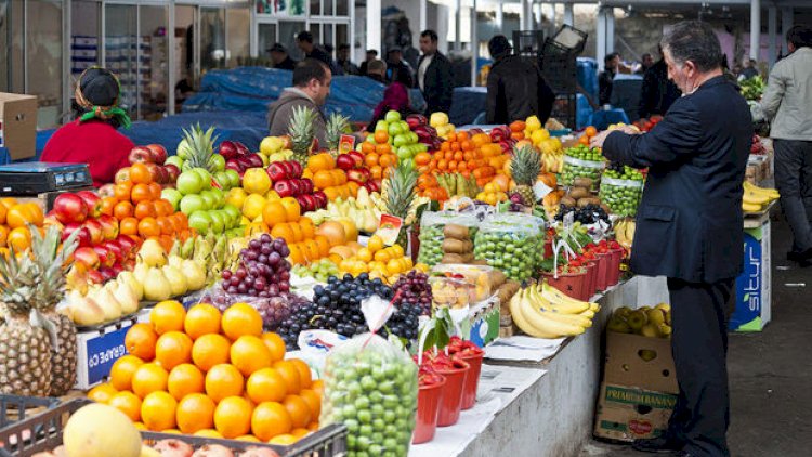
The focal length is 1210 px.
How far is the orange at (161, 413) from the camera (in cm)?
315.4
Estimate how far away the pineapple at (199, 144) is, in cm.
609.0
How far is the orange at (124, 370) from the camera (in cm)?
331.1
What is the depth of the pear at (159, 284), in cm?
429.3
